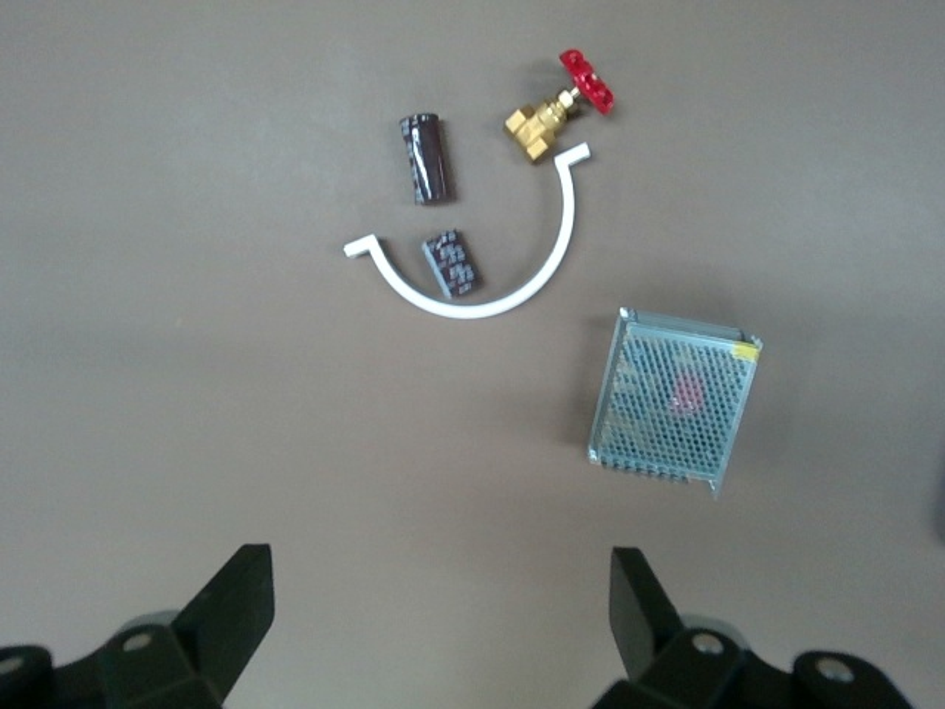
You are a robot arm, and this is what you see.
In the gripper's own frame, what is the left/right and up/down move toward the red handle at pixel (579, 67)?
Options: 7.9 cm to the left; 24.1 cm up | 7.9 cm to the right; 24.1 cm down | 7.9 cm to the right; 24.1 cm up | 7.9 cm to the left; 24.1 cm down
7.9 cm to the right; 24.1 cm up
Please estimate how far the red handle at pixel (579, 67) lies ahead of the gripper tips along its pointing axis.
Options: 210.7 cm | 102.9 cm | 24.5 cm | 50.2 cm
24.5 cm
